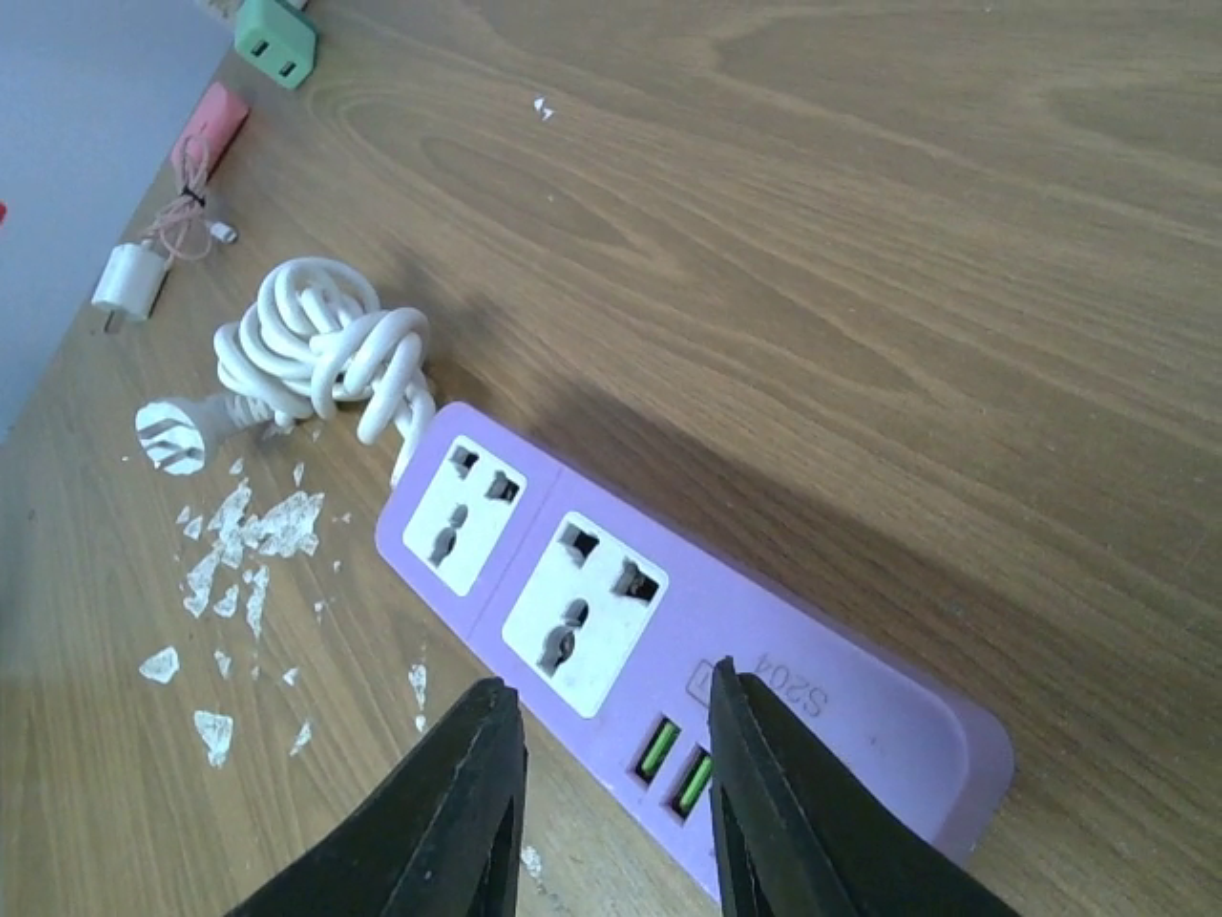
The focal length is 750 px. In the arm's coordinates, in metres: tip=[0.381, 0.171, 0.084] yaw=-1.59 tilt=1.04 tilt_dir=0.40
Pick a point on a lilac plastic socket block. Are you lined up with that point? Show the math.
Lilac plastic socket block: at (930, 753)
Going straight down, the gripper lands at: (828, 751)
Gap right in the image ≈ 0.027 m
Gap up in the image ≈ -0.003 m
Image right, in the arm's axes = (cos(yaw), sin(yaw)) = (cos(-1.59), sin(-1.59)) = (-0.019, -1.000)
Image up, in the arm's axes = (-sin(yaw), cos(yaw)) = (1.000, -0.019)
Move = gap right × image right + gap up × image up = 0.027 × (-0.019, -1.000) + (-0.003) × (1.000, -0.019) = (-0.004, -0.027) m
Goal = tip + move = (0.381, 0.171) + (-0.004, -0.027) = (0.377, 0.144) m
Length of the move = √((-0.004)² + (-0.027)²) = 0.027 m
Lined up (within 0.02 m)? 0.027 ≥ 0.02, so no
